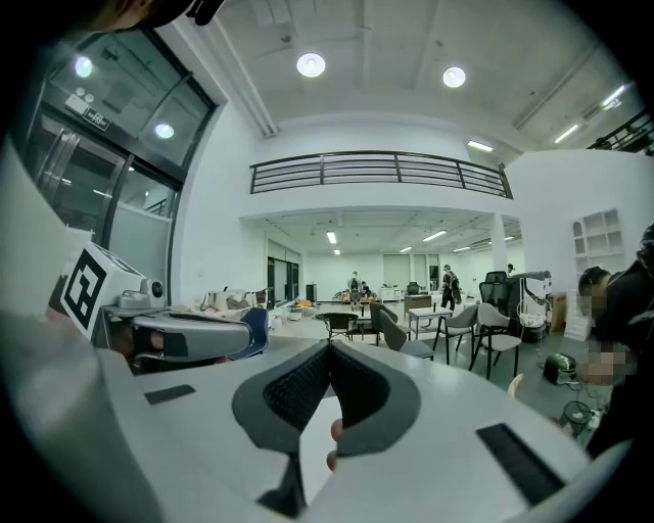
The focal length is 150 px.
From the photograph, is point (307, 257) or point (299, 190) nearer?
point (299, 190)

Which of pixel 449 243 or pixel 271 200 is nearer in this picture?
pixel 271 200

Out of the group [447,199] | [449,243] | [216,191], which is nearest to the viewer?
[216,191]

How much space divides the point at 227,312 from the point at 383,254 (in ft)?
20.374

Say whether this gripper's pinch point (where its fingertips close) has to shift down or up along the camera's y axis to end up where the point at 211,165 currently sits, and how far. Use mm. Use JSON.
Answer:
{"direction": "up", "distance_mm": 1726}

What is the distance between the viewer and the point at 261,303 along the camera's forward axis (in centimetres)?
259.9

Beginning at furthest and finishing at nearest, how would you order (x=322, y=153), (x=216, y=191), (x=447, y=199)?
(x=322, y=153) > (x=447, y=199) > (x=216, y=191)

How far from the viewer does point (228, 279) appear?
276.9cm

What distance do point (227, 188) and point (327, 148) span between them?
7.862 ft

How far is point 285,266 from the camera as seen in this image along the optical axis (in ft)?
20.686

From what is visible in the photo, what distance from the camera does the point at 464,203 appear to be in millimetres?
2580

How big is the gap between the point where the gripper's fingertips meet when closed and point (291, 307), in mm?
5910

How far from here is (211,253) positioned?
232.7cm

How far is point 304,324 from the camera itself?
4807 millimetres

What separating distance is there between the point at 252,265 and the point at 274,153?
287.3 cm

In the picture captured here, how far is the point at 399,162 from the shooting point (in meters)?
2.977

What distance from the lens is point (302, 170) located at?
10.404ft

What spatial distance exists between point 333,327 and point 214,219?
2.767 m

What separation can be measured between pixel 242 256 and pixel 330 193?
2362mm

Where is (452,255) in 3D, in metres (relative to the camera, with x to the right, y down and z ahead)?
(5.777, -0.211, 6.204)

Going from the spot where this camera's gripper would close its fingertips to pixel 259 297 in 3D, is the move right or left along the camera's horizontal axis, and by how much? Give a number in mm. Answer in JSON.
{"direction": "left", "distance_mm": 1252}

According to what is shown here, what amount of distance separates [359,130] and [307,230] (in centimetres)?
329.7

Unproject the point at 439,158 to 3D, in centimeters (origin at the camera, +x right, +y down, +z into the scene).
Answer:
(263.4, -243.5, 284.1)

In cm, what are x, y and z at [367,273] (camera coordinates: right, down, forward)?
(165.0, 57.0, 668.9)

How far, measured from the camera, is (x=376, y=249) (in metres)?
6.513

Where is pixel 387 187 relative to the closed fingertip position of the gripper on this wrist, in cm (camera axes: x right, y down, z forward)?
(114.5, -148.8, 266.9)

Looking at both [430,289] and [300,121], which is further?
[430,289]
